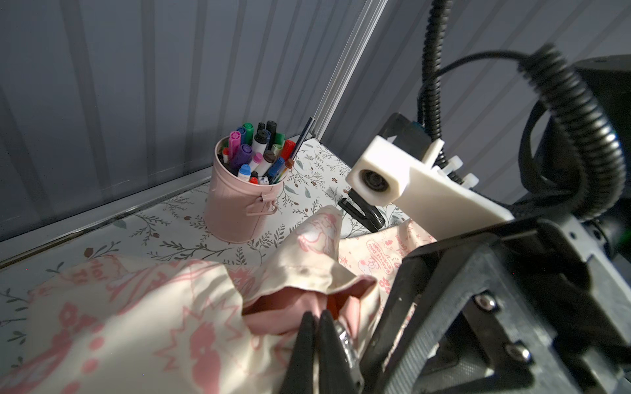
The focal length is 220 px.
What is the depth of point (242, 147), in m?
0.25
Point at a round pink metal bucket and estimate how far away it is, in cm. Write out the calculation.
Location: (240, 203)
Edge pixels: (209, 186), (276, 197)
Size in pixels = √((276 - 209)² + (197 - 186)²) = 68 px
True size ≈ 8.6 cm
Distance = focal length × true size / size in pixels = 220 × 8.6 / 68 = 27.8 cm
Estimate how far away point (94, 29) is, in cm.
19.2
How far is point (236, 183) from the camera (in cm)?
25.4
